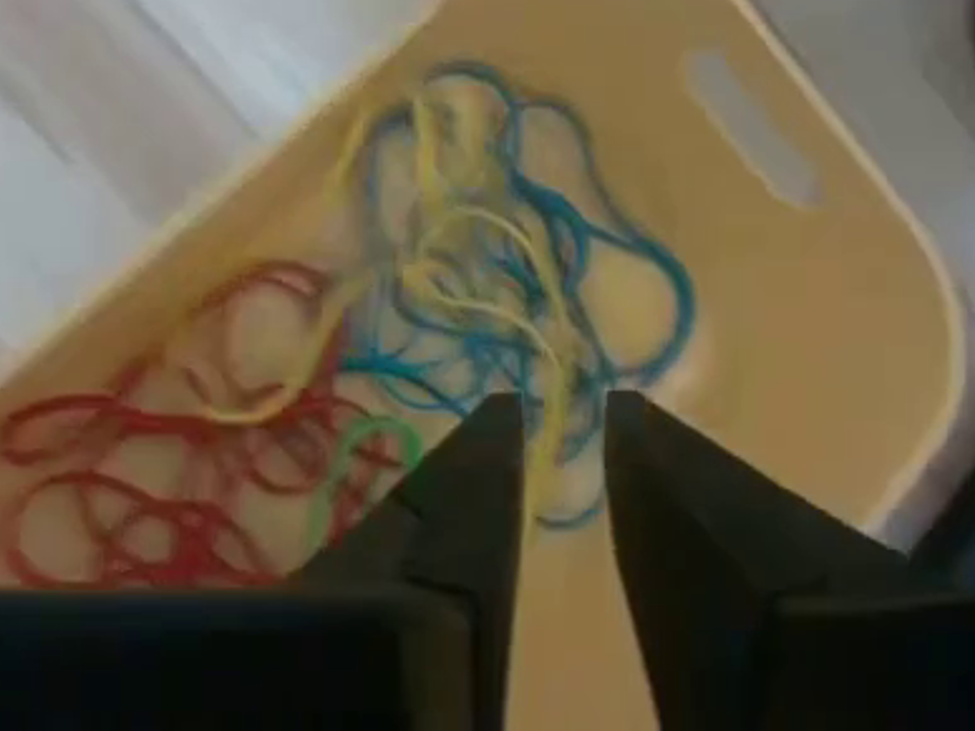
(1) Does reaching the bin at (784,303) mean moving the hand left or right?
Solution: right
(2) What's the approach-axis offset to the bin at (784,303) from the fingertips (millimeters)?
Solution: 114
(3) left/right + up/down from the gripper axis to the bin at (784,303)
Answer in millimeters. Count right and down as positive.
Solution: (72, 28)
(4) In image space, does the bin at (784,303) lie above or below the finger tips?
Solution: above
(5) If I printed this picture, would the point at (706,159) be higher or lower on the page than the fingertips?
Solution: higher
